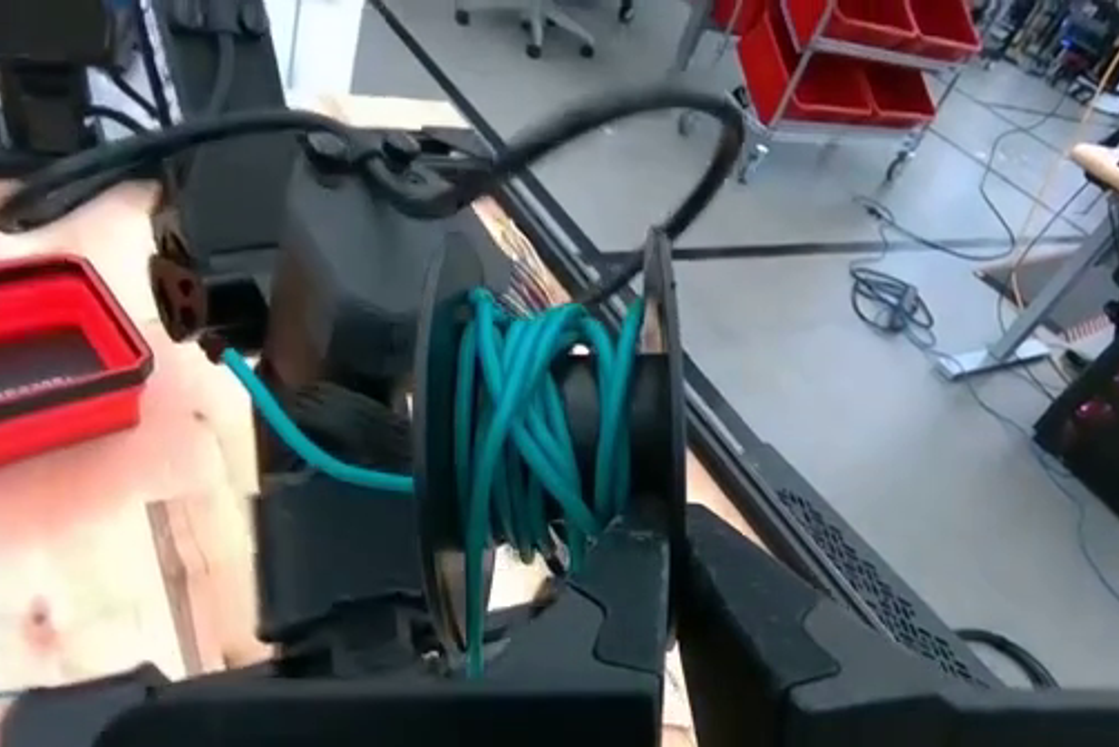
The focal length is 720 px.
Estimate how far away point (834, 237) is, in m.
2.943
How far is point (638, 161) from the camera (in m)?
2.856
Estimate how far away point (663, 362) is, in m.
0.108
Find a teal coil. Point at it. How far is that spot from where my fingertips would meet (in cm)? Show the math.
Where the fingertips would meet: pixel (673, 528), depth ≈ 10.9 cm
Teal coil: pixel (518, 464), depth ≈ 11.5 cm
Forward = object depth - fingertip depth = 11.5 - 10.9 = 0.6 cm
Right of the fingertips ≈ -2.4 cm
Down from the fingertips ≈ -0.9 cm
Distance = √(forward² + right² + down²) = √(0.6² + (-2.4)² + (-0.9)²) = 2.6 cm
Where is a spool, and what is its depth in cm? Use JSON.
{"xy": [660, 453], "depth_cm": 10.7}
